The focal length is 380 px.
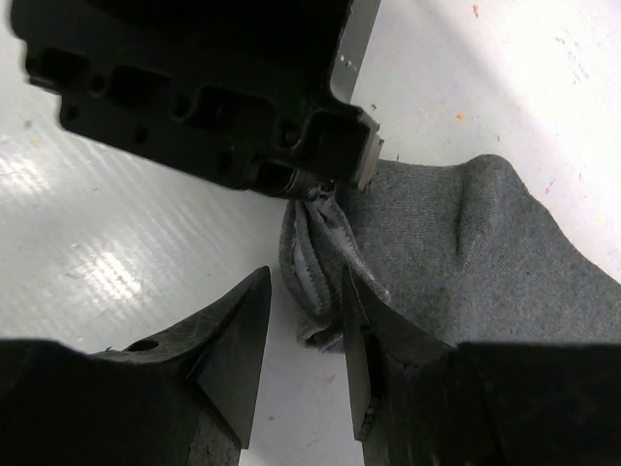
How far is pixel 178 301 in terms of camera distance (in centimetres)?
15.5

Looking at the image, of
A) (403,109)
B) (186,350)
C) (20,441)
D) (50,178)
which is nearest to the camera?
(20,441)

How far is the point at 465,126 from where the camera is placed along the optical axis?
18.3 centimetres

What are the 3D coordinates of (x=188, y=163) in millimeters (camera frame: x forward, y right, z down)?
(69, -23, -12)

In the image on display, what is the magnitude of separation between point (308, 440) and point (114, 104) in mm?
147

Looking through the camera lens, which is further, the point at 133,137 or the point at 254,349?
the point at 254,349

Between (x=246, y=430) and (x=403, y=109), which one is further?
(x=403, y=109)

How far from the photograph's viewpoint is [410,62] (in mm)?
180

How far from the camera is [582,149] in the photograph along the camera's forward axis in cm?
19.5

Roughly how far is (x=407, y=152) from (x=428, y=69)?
0.141ft

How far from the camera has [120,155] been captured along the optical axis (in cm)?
15.4

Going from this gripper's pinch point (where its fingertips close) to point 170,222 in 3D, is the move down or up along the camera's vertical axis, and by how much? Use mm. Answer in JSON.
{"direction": "up", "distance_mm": 22}

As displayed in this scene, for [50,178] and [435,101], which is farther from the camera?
[435,101]

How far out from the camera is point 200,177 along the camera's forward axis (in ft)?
0.227

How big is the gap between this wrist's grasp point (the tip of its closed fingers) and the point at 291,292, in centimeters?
1.0

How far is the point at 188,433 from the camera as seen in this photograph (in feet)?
0.217

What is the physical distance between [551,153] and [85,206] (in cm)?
21.6

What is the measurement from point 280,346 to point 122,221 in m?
0.082

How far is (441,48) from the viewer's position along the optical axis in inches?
7.23

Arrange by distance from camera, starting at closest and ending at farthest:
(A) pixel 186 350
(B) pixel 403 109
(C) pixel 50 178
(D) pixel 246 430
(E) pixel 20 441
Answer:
(E) pixel 20 441 → (A) pixel 186 350 → (D) pixel 246 430 → (C) pixel 50 178 → (B) pixel 403 109

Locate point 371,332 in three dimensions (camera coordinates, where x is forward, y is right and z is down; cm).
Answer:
(8.5, 1.2, 2.3)

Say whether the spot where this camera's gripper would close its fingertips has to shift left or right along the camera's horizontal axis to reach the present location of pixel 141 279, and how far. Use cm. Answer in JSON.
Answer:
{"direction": "left", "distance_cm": 6.6}

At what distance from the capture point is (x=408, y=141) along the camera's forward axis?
177 millimetres

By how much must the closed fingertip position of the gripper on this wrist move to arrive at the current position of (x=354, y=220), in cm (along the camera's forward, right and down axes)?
(1.2, 2.1, -2.3)

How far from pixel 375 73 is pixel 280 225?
8.4cm

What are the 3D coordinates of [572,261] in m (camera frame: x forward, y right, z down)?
(0.181, 0.122, 0.015)

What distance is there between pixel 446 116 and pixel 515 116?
0.124 feet
